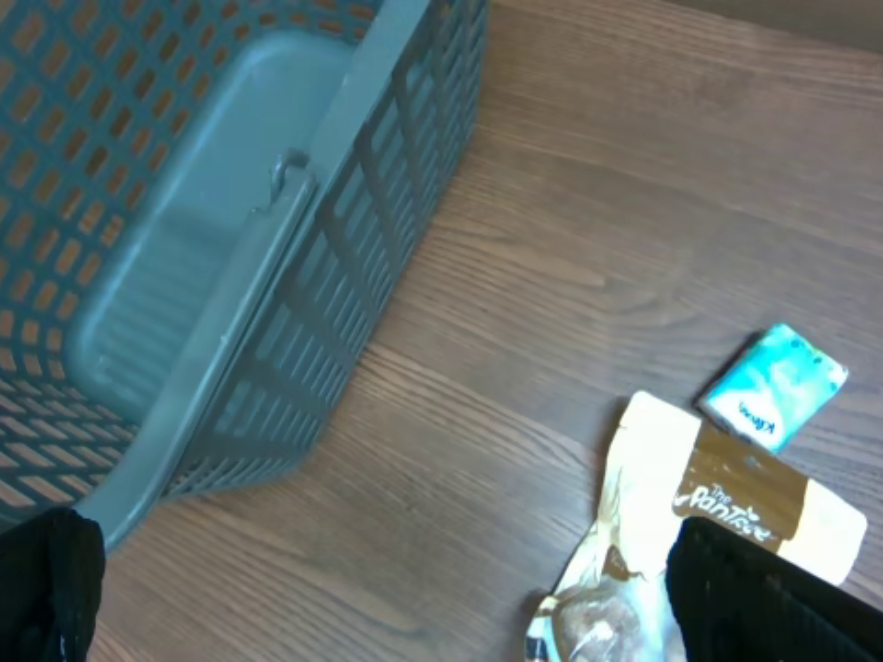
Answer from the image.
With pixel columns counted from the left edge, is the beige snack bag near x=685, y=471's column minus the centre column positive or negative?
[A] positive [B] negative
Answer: [A]
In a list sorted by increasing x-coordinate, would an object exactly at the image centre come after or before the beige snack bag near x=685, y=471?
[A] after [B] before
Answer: [B]
